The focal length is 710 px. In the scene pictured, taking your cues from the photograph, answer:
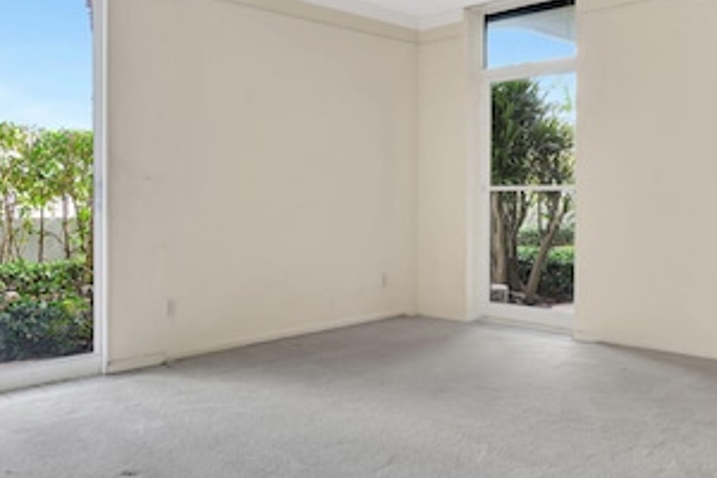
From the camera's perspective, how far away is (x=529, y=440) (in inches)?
127

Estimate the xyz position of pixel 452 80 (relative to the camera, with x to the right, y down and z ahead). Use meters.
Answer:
(0.79, -1.37, 6.06)

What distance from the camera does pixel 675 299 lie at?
4.97 m

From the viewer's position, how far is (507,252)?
236 inches

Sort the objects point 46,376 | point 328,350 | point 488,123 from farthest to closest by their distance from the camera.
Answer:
point 488,123, point 328,350, point 46,376

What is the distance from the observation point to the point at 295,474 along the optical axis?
281 centimetres

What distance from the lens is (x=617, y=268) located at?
205 inches

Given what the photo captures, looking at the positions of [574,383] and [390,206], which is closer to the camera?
[574,383]

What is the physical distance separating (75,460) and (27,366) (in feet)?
4.23

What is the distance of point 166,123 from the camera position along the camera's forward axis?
4.46 m

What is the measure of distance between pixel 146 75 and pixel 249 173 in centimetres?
103

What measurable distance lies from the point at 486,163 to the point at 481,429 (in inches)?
122

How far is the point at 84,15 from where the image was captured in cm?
413

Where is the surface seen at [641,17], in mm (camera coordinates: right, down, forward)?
(1930, -1534, 4973)

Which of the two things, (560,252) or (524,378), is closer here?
(524,378)

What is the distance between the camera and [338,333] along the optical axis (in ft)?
18.1

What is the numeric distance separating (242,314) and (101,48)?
80.5 inches

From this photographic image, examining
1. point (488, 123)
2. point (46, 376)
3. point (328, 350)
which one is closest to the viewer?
point (46, 376)

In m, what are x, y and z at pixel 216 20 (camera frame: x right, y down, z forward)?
(-0.98, -1.50, 4.71)

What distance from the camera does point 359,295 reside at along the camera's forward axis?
5.92 metres

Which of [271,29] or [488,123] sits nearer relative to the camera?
[271,29]

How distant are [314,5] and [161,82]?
5.10ft

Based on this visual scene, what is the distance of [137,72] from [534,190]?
3202 mm
